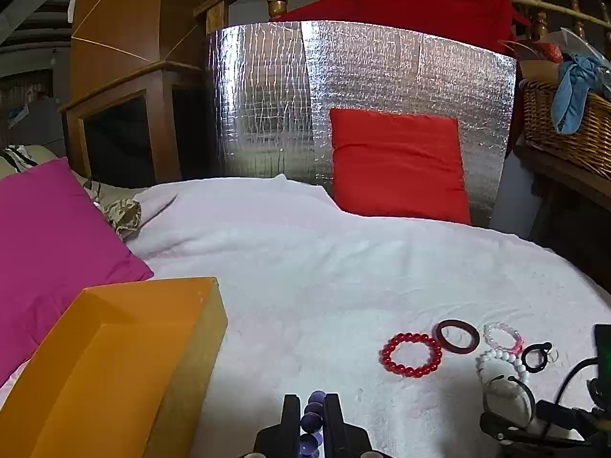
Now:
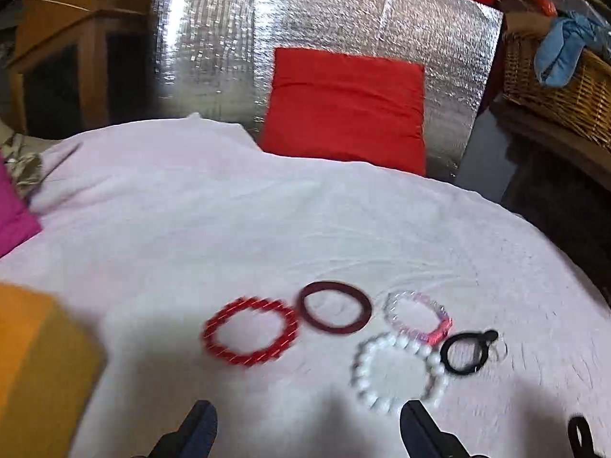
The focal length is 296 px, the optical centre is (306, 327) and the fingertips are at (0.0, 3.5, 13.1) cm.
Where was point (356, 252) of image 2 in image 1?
[455, 298]
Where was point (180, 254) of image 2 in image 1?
[335, 303]
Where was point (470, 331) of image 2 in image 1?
[535, 344]
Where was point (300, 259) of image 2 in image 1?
[423, 306]
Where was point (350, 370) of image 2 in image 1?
[477, 373]
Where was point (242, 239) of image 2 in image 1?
[376, 291]
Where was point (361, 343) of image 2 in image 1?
[477, 357]
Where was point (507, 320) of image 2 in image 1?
[554, 336]
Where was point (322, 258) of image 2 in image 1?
[437, 305]
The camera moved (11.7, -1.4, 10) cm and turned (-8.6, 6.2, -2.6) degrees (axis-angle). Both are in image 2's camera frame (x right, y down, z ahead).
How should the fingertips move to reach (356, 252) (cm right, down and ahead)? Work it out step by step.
Same point in image 1: (455, 298)
Lens distortion: too large to triangulate
Depth by eye ≈ 27.8 cm
Right of the camera ≈ 4.9 cm
Down from the camera ≈ -7.3 cm
From the fingertips = (right, down, depth) - fingertips = (4.9, -7.3, 27.8) - (0.0, 3.5, 13.1) = (4.9, -10.8, 14.7) cm
Between the fingers? no
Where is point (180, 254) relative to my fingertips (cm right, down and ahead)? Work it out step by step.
Same point in image 1: (335, 303)
Lens distortion: too large to triangulate
Depth by eye ≈ 25.5 cm
Right of the camera ≈ -11.8 cm
Down from the camera ≈ -6.8 cm
From the fingertips = (right, down, depth) - fingertips = (-11.8, -6.8, 25.5) - (0.0, 3.5, 13.1) = (-11.8, -10.3, 12.4) cm
Between the fingers? no
